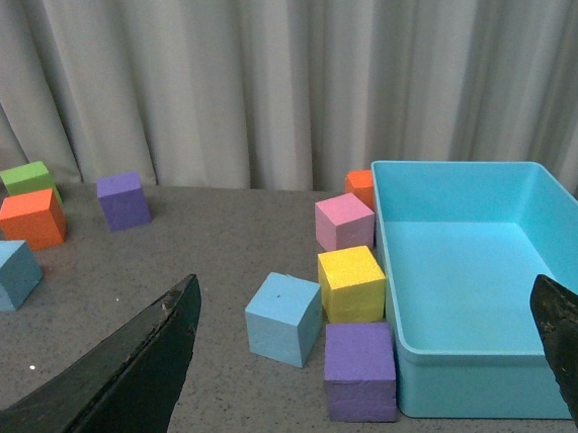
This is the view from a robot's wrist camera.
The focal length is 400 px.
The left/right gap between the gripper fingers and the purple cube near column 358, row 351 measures 0.8 in to the right.
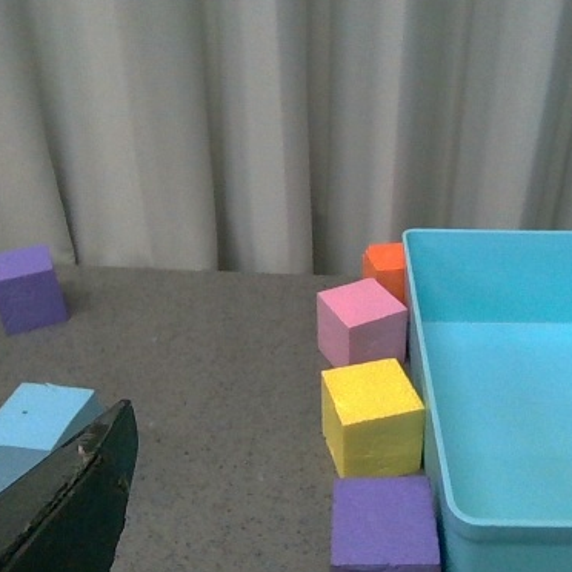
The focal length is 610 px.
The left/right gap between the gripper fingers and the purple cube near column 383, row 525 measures 0.9 in to the right.
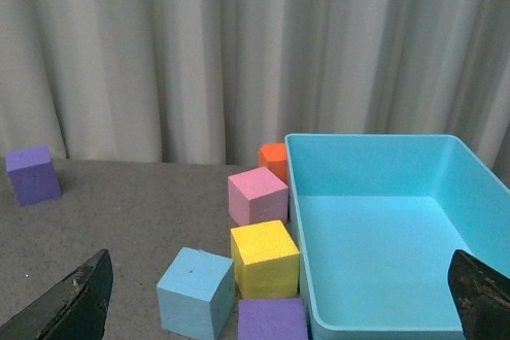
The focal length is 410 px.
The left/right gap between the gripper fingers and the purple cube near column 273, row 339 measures 0.8 in to the right.
